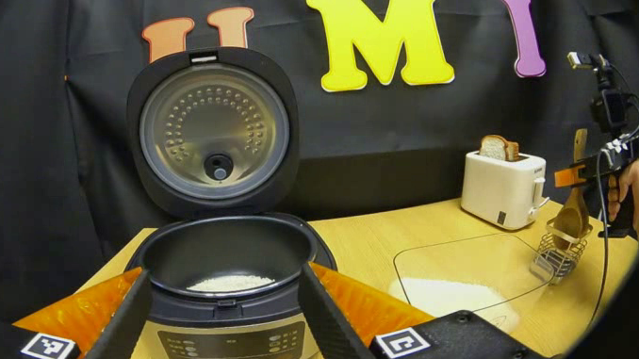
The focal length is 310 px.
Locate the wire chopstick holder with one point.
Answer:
(558, 255)

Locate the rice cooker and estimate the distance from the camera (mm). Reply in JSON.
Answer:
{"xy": [228, 318], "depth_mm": 194}

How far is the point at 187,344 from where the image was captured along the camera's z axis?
191 millimetres

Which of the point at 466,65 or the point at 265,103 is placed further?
the point at 466,65

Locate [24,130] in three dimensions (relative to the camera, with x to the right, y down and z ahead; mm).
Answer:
(-745, -123, 477)

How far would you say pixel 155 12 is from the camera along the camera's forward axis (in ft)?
1.97

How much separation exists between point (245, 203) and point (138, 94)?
21.5 cm

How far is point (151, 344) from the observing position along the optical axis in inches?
7.89

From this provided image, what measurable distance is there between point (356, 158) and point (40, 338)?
0.67 meters

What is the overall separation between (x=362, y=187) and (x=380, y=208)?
0.09m

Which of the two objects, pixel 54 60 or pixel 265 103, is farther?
pixel 54 60

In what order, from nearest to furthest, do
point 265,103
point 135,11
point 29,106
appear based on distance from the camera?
point 265,103 → point 29,106 → point 135,11

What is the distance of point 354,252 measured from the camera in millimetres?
557

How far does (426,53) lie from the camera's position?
61.5cm

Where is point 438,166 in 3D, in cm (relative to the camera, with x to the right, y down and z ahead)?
(30.7, -2.9, 72.2)

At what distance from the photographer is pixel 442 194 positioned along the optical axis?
771 mm

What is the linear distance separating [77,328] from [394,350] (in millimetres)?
104

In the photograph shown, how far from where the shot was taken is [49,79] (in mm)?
526

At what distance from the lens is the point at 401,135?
2.235ft
